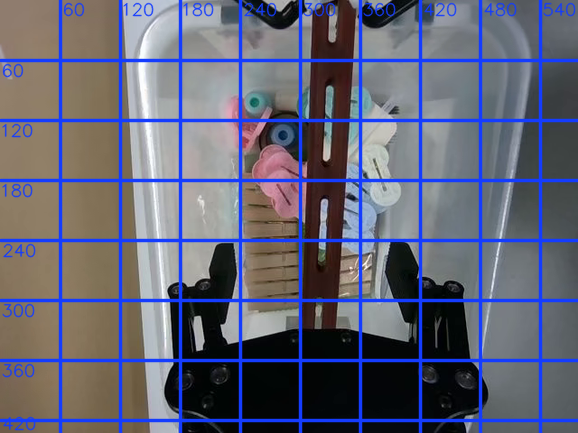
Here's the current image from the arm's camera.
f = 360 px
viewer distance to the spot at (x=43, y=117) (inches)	14.7
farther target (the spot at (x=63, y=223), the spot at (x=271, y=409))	spot at (x=63, y=223)
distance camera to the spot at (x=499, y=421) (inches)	43.5
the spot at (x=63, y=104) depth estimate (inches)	14.5
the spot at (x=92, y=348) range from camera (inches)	17.7
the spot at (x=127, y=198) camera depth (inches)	15.6
